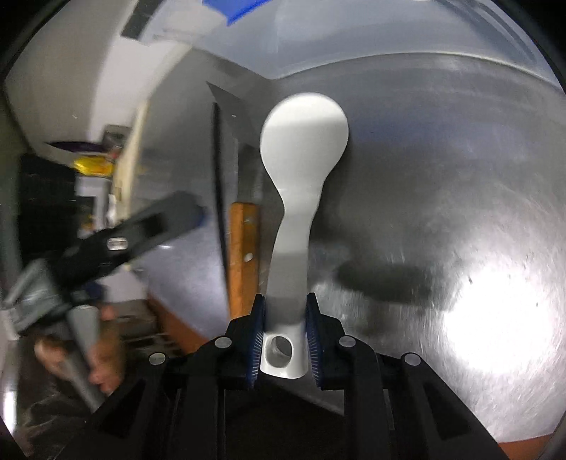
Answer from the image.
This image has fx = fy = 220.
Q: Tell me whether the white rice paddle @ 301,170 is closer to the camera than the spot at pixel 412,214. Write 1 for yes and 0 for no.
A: 0
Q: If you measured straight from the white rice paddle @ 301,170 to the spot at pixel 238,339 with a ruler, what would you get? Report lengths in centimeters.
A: 12.0 cm
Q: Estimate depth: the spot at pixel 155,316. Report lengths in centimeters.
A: 194.5 cm
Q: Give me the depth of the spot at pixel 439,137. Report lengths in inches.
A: 3.6 in
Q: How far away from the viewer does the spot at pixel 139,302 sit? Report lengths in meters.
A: 2.028 m
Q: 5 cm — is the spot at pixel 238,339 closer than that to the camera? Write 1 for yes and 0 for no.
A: 0
